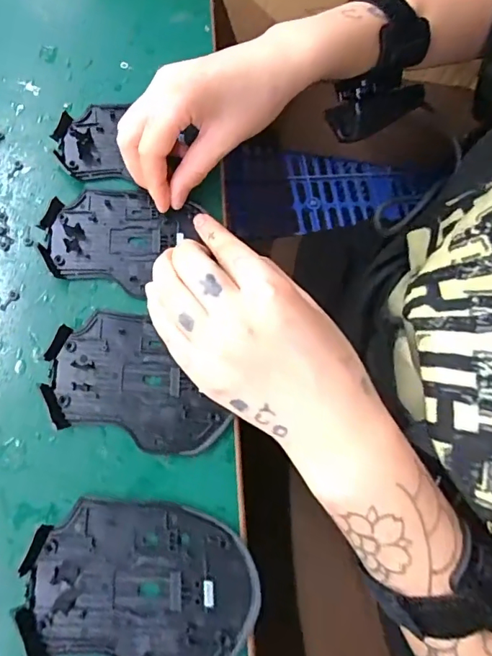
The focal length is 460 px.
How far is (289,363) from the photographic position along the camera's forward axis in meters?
0.254

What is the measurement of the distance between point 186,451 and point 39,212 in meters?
0.178

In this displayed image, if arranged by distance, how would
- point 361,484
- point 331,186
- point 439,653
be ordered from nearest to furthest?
point 361,484 → point 439,653 → point 331,186

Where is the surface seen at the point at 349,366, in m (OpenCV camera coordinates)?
(0.047, 0.013, 0.269)

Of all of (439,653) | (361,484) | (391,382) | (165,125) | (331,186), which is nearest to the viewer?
(165,125)

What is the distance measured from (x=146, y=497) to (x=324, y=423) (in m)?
0.104

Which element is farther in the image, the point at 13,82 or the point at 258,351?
the point at 13,82

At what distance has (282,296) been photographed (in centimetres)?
25.2

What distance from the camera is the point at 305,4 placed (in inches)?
16.11

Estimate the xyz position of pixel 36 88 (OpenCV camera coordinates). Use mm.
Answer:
(-165, -190, 308)

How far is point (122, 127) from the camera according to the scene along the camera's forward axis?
0.904 ft

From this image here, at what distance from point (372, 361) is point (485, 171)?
15.8 cm

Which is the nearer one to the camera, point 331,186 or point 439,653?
point 439,653

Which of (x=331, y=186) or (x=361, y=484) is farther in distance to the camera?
(x=331, y=186)

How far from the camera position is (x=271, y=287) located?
252 millimetres

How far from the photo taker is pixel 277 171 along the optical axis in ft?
2.328

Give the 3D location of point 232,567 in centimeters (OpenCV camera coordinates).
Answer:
(-1.4, 11.4, 28.4)

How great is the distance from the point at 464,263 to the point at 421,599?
0.167m

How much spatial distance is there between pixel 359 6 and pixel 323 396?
0.809 feet

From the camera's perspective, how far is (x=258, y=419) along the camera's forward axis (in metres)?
0.273

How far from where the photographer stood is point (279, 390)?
261mm

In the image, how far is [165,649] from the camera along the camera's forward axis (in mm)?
273

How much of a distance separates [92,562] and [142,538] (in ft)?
0.093
